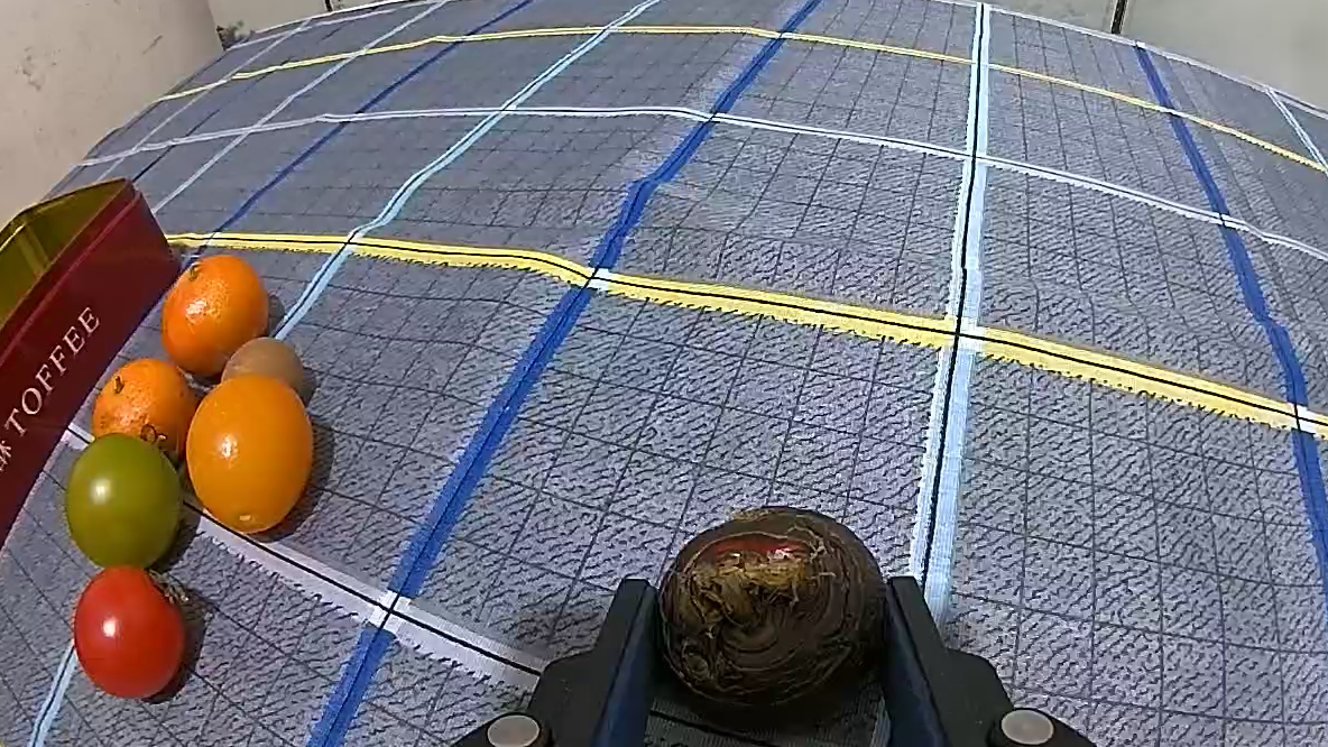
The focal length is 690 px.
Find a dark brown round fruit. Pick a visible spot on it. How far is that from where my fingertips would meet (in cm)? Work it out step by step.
Where the fingertips would meet: at (768, 613), depth: about 12.9 cm
Dark brown round fruit: at (772, 600), depth: about 10.2 cm
Forward = object depth - fingertip depth = 10.2 - 12.9 = -2.7 cm
Right of the fingertips: about 0.0 cm
Down from the fingertips: about -1.0 cm
Total distance = sqrt(forward^2 + right^2 + down^2) = sqrt((-2.7)^2 + 0.0^2 + (-1.0)^2) = 2.9 cm
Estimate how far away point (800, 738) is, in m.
0.112
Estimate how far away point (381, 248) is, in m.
0.208
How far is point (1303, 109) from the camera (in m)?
0.321
